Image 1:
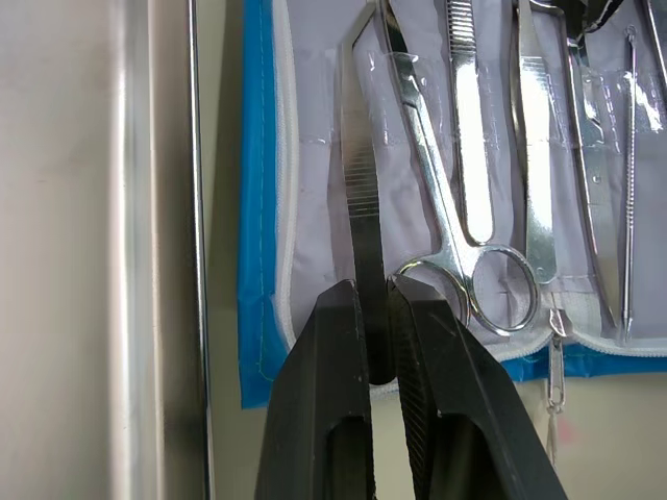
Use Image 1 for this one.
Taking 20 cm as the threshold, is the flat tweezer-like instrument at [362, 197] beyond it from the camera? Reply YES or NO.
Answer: NO
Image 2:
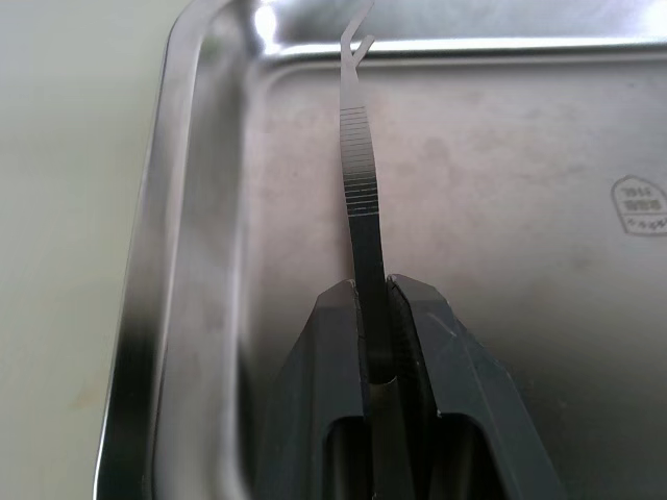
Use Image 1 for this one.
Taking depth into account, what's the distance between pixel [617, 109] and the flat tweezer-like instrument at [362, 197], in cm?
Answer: 10.3 cm
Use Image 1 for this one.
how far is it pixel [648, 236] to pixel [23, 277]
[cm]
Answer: 18.7 cm
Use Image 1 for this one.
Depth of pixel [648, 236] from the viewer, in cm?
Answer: 12.9 cm
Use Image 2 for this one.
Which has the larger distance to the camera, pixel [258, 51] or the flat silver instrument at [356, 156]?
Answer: pixel [258, 51]
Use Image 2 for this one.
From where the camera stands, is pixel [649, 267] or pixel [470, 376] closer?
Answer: pixel [470, 376]
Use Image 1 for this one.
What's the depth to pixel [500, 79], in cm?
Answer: 13.4 cm
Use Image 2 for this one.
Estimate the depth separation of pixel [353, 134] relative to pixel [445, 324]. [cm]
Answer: 4.1 cm
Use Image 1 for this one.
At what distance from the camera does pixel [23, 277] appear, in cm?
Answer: 11.0 cm
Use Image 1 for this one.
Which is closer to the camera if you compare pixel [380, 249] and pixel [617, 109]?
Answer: pixel [380, 249]
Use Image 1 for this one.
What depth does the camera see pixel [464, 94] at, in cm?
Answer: 12.9 cm
